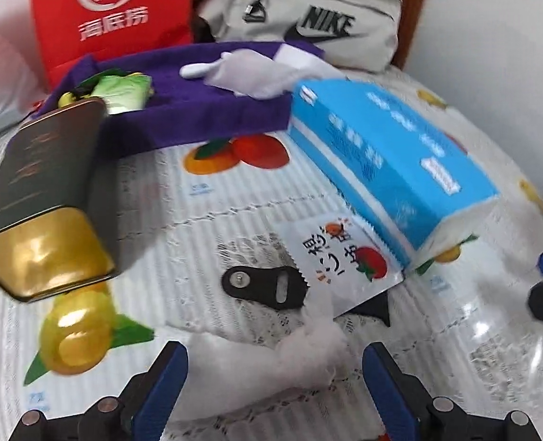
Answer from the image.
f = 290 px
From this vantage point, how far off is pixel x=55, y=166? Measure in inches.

4.5

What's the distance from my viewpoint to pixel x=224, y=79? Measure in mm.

263

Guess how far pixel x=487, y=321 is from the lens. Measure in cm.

14.8

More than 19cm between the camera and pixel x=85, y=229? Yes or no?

no

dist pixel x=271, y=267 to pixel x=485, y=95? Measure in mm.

613

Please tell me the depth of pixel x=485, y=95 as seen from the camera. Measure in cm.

44.7

